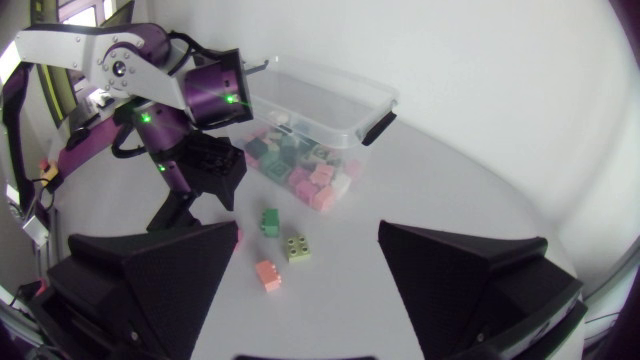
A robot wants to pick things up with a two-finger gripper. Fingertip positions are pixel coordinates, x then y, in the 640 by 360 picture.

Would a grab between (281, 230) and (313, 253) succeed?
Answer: No

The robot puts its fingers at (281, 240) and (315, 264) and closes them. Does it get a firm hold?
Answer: Yes

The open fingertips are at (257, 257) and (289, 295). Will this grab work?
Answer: Yes

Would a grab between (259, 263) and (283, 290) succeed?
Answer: Yes

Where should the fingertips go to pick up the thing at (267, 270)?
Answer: [[254, 284], [284, 271]]

